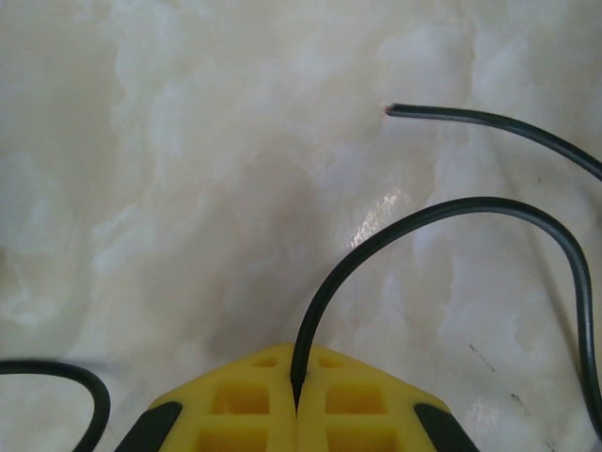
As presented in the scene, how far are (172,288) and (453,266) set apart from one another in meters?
0.077

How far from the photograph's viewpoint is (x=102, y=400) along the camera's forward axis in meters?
0.092

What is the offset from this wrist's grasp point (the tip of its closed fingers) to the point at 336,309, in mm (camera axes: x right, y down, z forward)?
(10, -13, 5)

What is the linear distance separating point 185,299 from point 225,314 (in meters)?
0.011

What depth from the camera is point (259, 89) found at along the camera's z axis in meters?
0.108

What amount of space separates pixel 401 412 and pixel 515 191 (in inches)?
3.01

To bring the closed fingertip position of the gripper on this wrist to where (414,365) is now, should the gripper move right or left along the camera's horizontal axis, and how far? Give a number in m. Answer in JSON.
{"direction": "right", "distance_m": 0.031}

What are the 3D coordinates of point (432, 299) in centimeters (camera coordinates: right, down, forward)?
(3.7, 1.9, 10.0)

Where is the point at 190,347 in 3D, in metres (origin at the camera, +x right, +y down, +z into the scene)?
(-0.027, 0.031, 0.095)

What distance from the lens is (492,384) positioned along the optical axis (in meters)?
0.097

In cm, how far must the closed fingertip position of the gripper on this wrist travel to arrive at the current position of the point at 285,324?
1.0

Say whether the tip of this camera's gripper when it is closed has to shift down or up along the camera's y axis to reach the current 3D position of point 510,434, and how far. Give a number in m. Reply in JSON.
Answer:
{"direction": "down", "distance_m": 0.019}

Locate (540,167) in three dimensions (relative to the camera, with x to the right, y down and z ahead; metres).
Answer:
(0.072, -0.018, 0.108)

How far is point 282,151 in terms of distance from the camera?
10.5 cm

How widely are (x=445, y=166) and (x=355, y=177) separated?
0.027 metres

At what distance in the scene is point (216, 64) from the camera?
108mm

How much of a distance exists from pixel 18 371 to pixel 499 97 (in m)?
0.153

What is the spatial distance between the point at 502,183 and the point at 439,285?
0.036m

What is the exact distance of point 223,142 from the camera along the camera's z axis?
10.5 centimetres

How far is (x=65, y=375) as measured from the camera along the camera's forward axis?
0.092 metres

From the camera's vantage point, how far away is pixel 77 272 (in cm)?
9.7

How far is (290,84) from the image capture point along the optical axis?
10.8 cm
